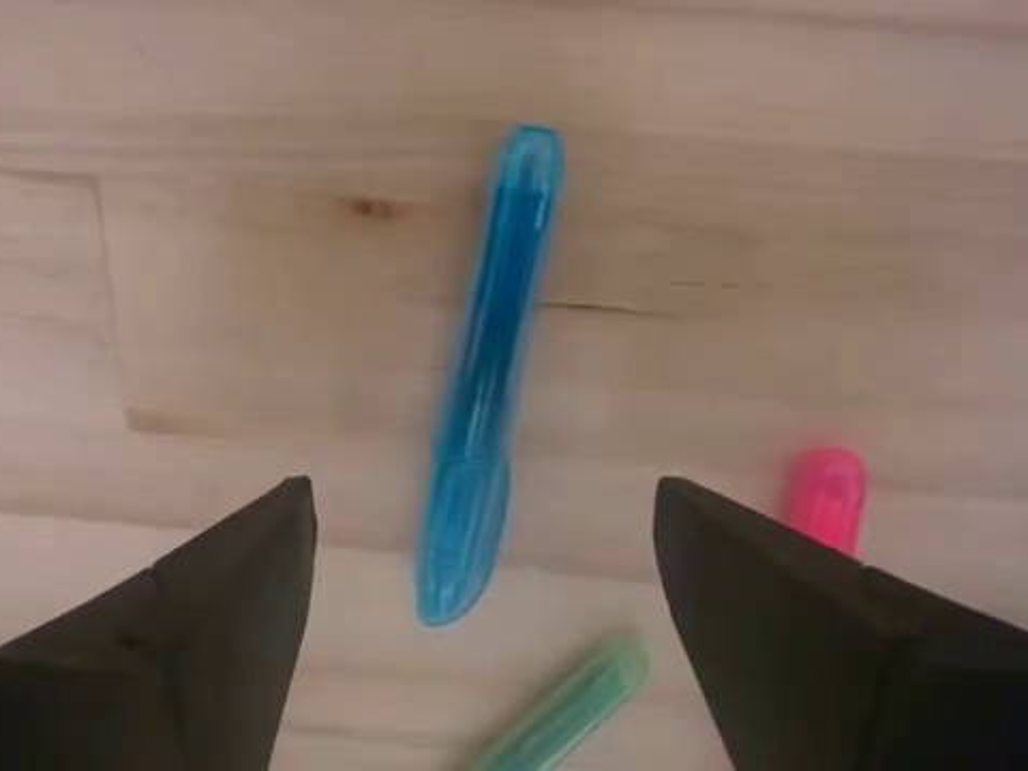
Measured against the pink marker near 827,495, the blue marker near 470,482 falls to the left in the image.
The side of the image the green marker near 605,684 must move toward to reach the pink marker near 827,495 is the right.
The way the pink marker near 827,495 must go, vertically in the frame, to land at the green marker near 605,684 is down.
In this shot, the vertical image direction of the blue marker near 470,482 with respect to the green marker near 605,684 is up.
